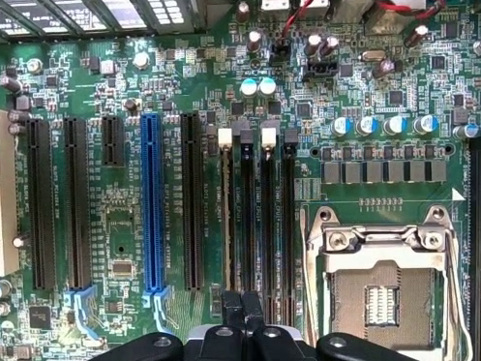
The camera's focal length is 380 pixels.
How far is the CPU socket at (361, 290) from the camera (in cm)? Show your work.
Physical span ≈ 7.5 cm
Endpoints: (307, 291), (459, 290)
Apparent span = sqrt((459 - 307)^2 + (291 - 290)^2) = 152 px
Distance from the camera = focal length * physical span / apparent span = 380 * 7.5 / 152 = 18.8 cm
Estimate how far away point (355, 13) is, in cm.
18.0
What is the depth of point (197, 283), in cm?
19.3
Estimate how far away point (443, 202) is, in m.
0.19
